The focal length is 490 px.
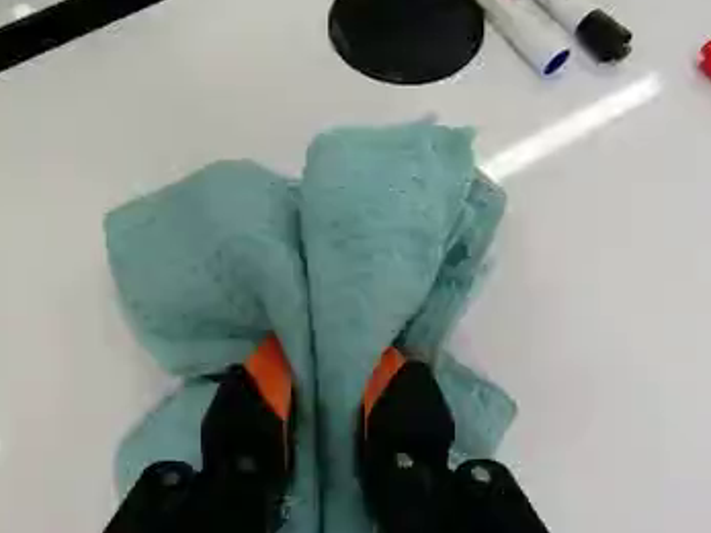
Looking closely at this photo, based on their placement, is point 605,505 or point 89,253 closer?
point 605,505

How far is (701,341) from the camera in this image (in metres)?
0.223

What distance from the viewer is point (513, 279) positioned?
0.230 m

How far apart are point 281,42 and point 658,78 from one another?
0.691ft

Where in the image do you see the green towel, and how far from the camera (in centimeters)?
(384, 226), 13.8 centimeters

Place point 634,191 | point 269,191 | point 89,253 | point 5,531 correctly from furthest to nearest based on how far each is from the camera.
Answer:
point 634,191 → point 89,253 → point 5,531 → point 269,191

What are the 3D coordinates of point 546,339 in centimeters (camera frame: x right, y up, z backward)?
(8.3, -3.2, -22.0)

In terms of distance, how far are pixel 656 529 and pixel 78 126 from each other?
1.063 ft

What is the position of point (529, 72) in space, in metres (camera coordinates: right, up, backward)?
(0.096, 0.108, -0.277)

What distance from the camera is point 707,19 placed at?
29.5cm

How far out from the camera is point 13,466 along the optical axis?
0.626ft

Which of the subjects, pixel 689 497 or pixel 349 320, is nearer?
pixel 349 320

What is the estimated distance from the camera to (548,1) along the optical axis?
28.2 centimetres

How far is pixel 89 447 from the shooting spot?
19.5 centimetres

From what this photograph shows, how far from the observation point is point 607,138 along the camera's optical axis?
0.858 ft

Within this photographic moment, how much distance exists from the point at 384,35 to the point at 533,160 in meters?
0.111

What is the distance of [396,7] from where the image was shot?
0.950 ft

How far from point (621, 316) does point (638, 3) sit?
19.9 centimetres
